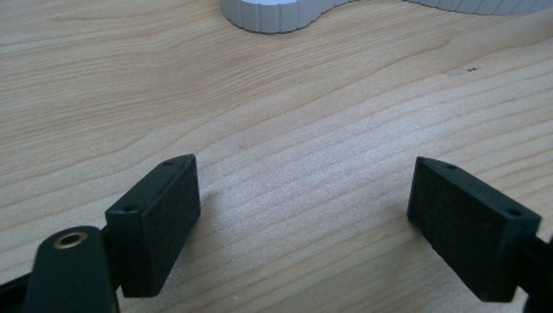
1. Can you tell how far pixel (451, 22) is from the camera in cm?
17.0 cm
2. Distance of pixel (218, 214) from the lens in cm?
10.6 cm
3. Depth check: is pixel (68, 71) in front of pixel (502, 136) from the camera's point of view?
no
4. What distance is there between pixel (218, 214) and pixel (361, 42) in cm?
12.3 cm
5. How far back from the lens is pixel (338, 281) in cm?
9.2 cm
6. How far away from the viewer does pixel (479, 162) sit in cm?
11.6 cm
